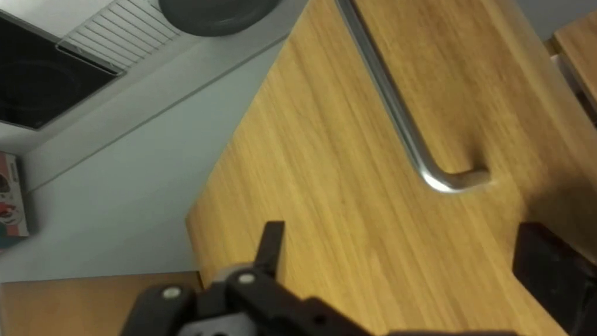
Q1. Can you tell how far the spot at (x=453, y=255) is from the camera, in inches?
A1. The camera is 7.3 in from the spot at (x=453, y=255).

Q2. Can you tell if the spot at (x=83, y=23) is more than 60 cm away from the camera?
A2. Yes.

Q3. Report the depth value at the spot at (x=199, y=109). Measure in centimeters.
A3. About 104.9 cm.

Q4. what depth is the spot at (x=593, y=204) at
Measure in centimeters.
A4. 13.2 cm or so.

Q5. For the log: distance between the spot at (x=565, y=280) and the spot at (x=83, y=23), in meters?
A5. It comes to 0.952 m.

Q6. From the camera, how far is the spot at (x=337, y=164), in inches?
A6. Roughly 9.9 in.

